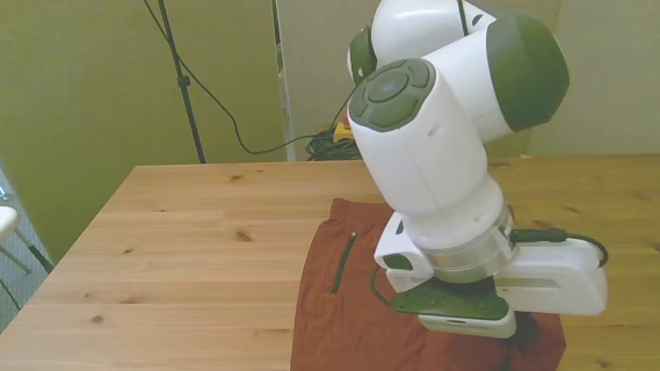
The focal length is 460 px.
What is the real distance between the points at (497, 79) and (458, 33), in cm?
17.4
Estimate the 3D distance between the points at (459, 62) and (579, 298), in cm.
22.0
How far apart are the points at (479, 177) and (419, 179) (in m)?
0.051
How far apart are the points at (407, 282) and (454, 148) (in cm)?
19.8
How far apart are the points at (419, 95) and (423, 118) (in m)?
0.016
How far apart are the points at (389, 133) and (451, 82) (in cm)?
10.4
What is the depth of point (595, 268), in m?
0.377
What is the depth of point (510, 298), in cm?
42.1
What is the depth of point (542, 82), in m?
0.364
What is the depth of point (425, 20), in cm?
54.6
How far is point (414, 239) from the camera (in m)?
0.385
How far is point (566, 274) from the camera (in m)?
0.366
